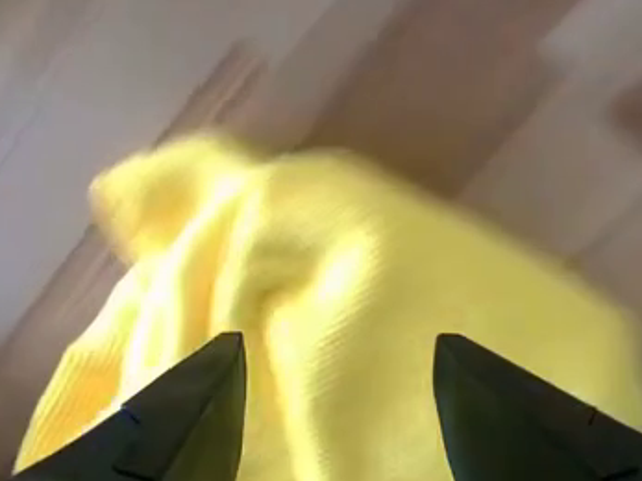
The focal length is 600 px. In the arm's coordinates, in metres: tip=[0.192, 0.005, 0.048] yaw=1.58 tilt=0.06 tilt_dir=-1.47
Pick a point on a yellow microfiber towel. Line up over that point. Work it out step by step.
Yellow microfiber towel: pixel (291, 248)
Spot straight below the gripper: (345, 300)
Gap right in the picture ≈ -0.012 m
Gap up in the picture ≈ 0.009 m
Picture right, in the arm's axes = (cos(yaw), sin(yaw)) = (cos(1.58), sin(1.58)) = (-0.009, 1.000)
Picture up, in the arm's axes = (-sin(yaw), cos(yaw)) = (-1.000, -0.009)
Move = gap right × picture right + gap up × picture up = -0.012 × (-0.009, 1.000) + 0.009 × (-1.000, -0.009) = (-0.009, -0.012) m
New position = tip + move = (0.192, 0.005) + (-0.009, -0.012) = (0.183, -0.007) m
Distance to move = √((-0.009)² + (-0.012)²) = 0.015 m
Lined up before moving (within 0.02 m)? 0.015 < 0.02, so yes
